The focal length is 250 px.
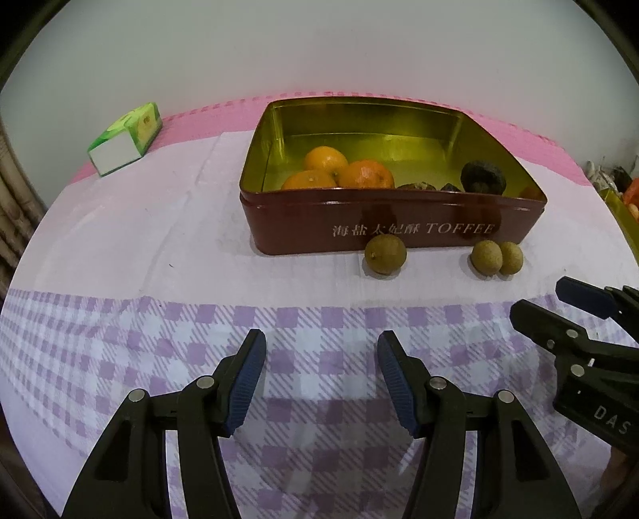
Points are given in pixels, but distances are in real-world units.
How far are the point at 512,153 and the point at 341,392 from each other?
420 millimetres

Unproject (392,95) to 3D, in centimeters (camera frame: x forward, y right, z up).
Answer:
(35.2, 13.4, 32.1)

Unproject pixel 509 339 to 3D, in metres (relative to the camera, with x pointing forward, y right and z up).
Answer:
(0.122, 0.126, -0.046)

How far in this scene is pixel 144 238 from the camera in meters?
0.18

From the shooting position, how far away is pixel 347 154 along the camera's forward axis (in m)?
0.23

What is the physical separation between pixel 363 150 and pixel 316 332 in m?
0.20

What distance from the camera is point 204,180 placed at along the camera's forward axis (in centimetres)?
21.7

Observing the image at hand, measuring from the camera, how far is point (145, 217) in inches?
7.57

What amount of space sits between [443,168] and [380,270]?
0.550 feet

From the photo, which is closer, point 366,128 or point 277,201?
point 277,201

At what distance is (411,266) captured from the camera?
15.5 centimetres

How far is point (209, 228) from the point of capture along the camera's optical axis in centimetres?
17.8

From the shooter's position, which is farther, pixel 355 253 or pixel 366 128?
pixel 366 128

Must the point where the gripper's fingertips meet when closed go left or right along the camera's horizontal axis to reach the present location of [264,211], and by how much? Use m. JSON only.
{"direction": "left", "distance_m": 0.030}

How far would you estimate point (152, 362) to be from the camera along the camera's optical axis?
11.9 centimetres

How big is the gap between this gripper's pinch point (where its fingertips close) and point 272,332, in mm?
26

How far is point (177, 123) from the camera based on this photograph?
0.34 m

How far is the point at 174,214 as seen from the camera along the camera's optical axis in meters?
0.19

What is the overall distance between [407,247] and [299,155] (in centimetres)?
14.9

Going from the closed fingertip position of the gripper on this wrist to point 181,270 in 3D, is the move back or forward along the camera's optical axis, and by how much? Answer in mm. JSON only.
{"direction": "forward", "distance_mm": 26}

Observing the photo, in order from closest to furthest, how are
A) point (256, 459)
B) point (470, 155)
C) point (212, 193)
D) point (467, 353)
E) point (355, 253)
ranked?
point (256, 459) < point (467, 353) < point (355, 253) < point (212, 193) < point (470, 155)

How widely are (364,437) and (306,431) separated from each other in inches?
1.15

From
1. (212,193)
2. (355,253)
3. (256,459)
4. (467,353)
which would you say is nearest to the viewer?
(256,459)

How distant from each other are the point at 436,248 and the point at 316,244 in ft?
0.29

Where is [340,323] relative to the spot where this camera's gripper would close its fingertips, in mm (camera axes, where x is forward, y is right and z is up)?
(5, 12, 5)

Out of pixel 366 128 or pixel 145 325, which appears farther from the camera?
pixel 366 128

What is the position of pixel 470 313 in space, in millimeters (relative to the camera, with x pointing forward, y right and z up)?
(135, 98, -28)
